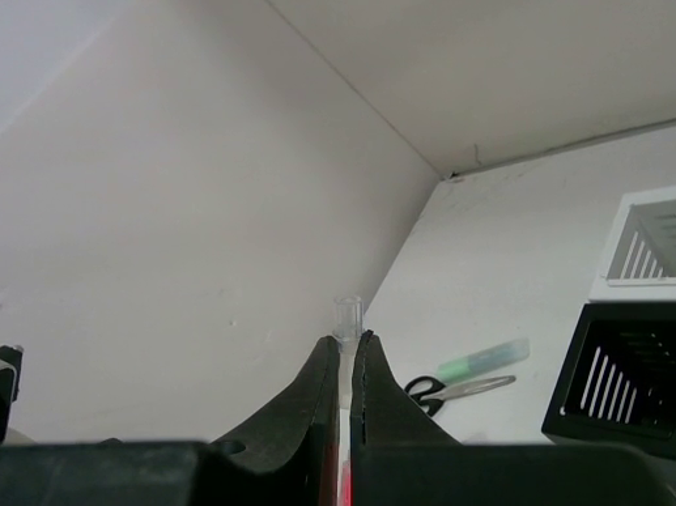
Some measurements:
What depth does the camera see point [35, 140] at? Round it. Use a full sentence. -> The camera sees point [35, 140] at a depth of 69 cm.
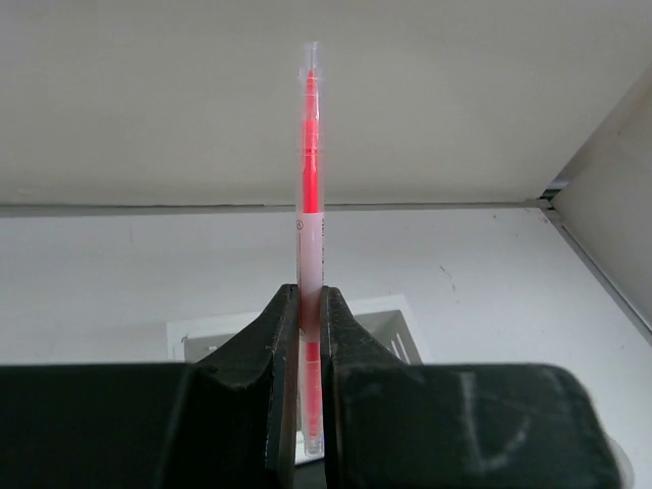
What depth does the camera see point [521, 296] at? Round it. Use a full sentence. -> The camera sees point [521, 296] at a depth of 55 cm.
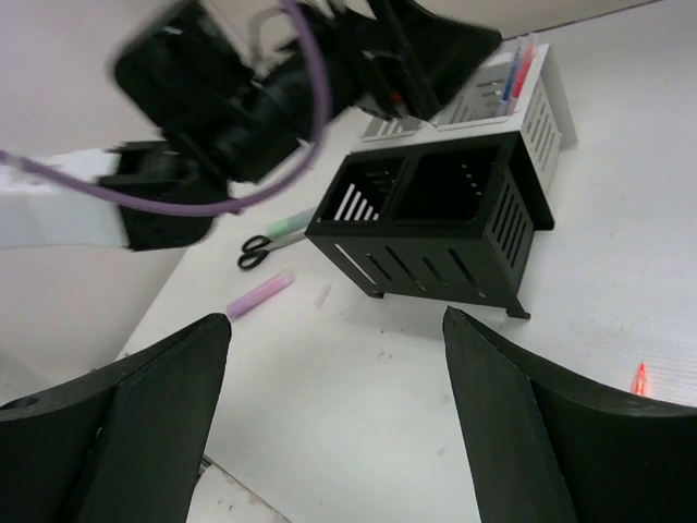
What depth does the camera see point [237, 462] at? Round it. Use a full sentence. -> The camera sees point [237, 462] at a depth of 49 cm.
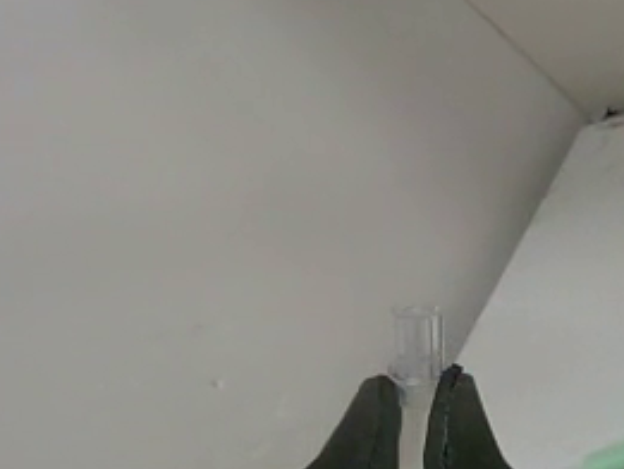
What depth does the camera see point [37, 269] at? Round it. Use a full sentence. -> The camera sees point [37, 269] at a depth of 77 cm.
